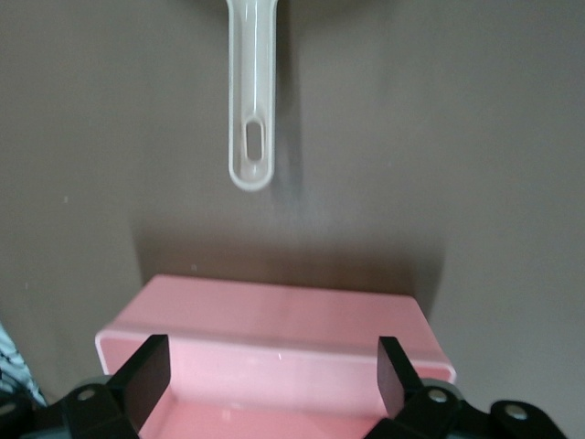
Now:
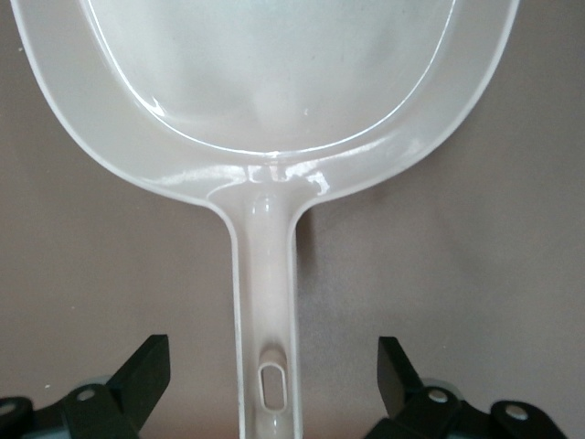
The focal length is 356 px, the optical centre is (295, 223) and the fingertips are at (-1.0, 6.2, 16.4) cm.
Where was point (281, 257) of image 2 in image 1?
[265, 30]
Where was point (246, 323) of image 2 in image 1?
[237, 90]
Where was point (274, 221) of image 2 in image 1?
[261, 4]
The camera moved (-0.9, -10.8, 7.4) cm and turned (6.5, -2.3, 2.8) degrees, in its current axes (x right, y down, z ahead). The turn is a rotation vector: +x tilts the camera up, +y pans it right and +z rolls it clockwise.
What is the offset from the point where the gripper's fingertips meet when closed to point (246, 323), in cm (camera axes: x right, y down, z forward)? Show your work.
Same point in image 1: (237, 90)
Lens distortion: small
With the camera's turn undone = (237, 90) rotated by (-6.5, 2.3, -2.8) degrees = (248, 137)
Disparity in y = 137 - 323 = -186 px
Pixels from centre = 137 - 223 = -86 px
Depth = (focal length * move down - pixels from centre * move ahead) / disparity = (356 * (-10.8) - (-86) * 7.4) / (-186) = (-3844.8 - (-636.4)) / (-186) = -3208.4 / (-186) = 17.2 cm
Right of the camera = (x - centre x) * depth / focal length = (246 - 295) * 17.2 / 356 = -2.4 cm
Down from the camera = (y - centre y) * depth / focal length = (323 - 223) * 17.2 / 356 = 4.8 cm
From the fingertips = (right, down, depth) - fingertips = (-2.4, 4.8, 17.2) - (-1.0, 6.2, 16.4) = (-1.4, -1.4, 0.8) cm
Between the fingers? maybe
